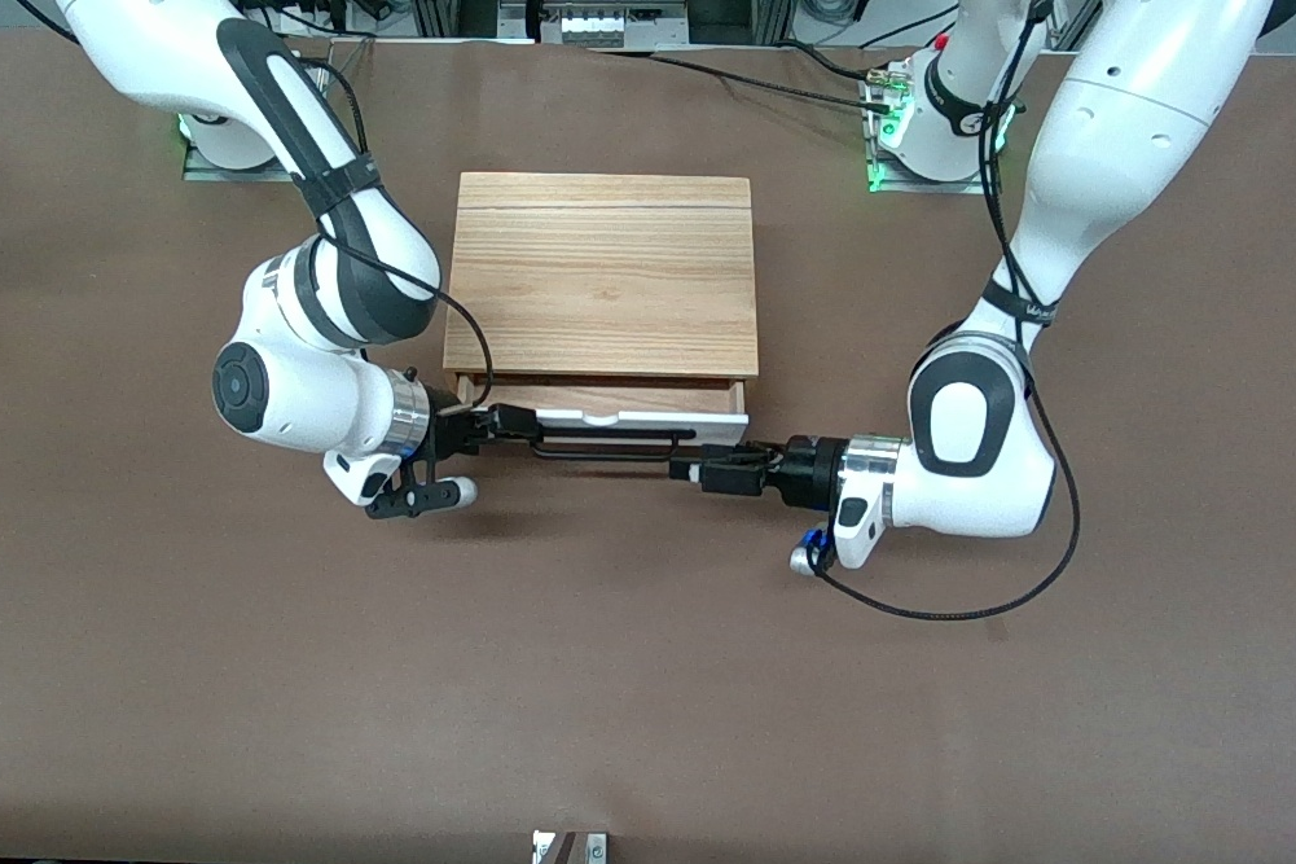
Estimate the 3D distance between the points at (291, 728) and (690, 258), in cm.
72.7
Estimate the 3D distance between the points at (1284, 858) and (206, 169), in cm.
166.6
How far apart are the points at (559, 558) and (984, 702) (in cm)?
54.4
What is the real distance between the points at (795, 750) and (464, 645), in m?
0.417
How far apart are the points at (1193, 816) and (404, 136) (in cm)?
137.2
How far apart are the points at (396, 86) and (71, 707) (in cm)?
98.9
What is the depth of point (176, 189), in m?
1.262
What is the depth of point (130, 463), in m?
1.118
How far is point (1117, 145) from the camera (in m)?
0.621
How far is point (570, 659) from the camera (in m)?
1.036
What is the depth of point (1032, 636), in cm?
104.3
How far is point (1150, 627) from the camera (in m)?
1.047
